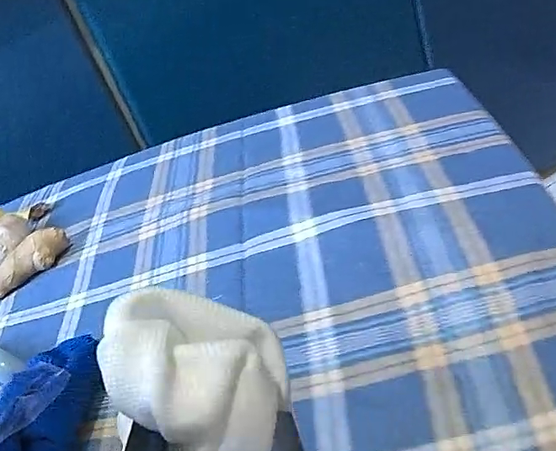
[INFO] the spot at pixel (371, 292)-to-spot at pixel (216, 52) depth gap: 15.8 in.
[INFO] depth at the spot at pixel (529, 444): 6.7 in.
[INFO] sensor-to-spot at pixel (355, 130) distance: 14.9 in.
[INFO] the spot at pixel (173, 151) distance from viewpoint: 17.2 in.
